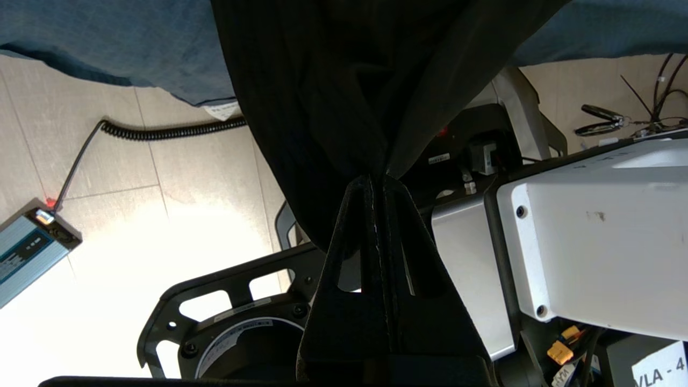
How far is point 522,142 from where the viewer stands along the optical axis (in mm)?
628

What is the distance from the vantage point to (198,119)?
2.328 ft

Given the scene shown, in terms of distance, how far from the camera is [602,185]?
0.763 ft

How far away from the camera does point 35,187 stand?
0.665 meters

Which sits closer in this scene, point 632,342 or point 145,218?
point 632,342

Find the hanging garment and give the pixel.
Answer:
(333, 80)

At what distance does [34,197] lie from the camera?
2.185 ft

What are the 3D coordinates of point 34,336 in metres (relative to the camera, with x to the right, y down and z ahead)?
(-0.636, 0.285, 0.715)

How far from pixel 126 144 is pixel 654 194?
0.795m

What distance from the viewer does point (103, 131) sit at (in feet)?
2.231

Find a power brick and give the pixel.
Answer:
(32, 242)

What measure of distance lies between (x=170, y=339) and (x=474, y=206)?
0.798ft

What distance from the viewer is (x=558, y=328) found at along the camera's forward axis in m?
0.305

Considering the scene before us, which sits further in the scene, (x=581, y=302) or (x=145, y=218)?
(x=145, y=218)

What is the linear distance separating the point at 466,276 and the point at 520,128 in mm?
446

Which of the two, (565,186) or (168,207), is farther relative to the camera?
(168,207)

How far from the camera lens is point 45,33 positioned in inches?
8.68

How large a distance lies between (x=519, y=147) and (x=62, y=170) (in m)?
0.857

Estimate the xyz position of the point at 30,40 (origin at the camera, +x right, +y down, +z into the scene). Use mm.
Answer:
(-213, -108, 237)
